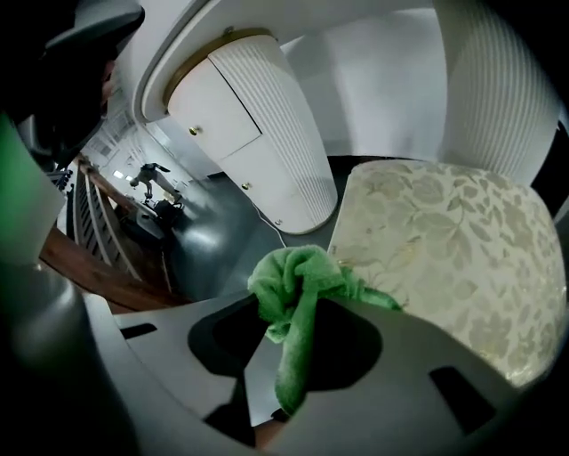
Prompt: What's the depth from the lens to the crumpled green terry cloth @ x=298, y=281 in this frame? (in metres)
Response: 0.092 m

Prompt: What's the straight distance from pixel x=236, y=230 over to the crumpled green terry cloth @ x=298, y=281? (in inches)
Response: 35.6 in

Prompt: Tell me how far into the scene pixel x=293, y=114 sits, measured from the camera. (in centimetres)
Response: 29.7 cm

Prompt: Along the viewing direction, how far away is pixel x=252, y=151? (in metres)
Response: 0.325 m

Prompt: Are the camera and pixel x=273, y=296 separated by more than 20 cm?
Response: no

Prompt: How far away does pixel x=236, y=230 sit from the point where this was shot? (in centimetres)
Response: 92.2 cm

